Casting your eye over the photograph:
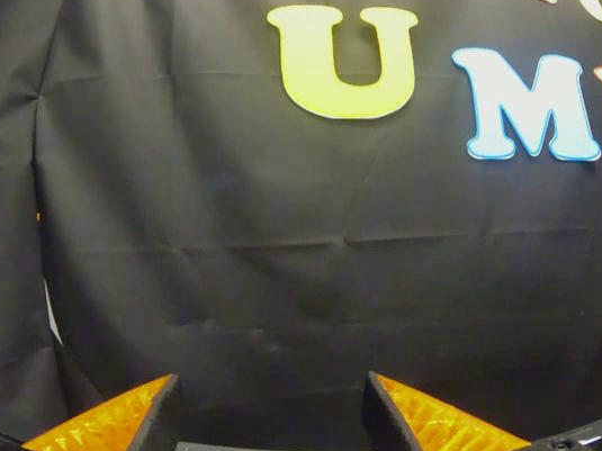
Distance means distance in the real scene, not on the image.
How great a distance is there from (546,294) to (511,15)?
79.5 centimetres

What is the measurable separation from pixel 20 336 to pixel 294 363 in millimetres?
554

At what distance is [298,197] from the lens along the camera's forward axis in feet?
2.359

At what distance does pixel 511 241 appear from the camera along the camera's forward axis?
2.373 feet

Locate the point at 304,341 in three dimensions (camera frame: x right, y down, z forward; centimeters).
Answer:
(0.9, 27.5, 72.9)

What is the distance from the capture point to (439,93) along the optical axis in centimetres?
72.0

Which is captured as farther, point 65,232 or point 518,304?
point 518,304

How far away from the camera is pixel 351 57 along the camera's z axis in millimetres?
714

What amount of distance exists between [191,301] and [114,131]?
0.415 metres

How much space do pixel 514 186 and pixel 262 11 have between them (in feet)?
2.317

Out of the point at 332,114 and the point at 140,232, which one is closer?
the point at 140,232

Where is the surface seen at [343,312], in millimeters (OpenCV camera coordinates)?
(89, 203, 735)

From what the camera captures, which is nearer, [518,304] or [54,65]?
[54,65]

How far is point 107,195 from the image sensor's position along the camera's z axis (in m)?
0.627

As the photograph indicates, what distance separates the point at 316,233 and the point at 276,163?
0.176 meters

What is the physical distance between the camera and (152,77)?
25.31 inches

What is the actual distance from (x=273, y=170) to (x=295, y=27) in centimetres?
37.4

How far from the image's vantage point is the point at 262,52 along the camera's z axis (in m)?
0.700

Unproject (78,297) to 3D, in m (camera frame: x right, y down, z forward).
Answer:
(-0.433, 0.157, 0.612)

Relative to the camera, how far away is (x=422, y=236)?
28.95 inches

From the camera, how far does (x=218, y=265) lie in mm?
700
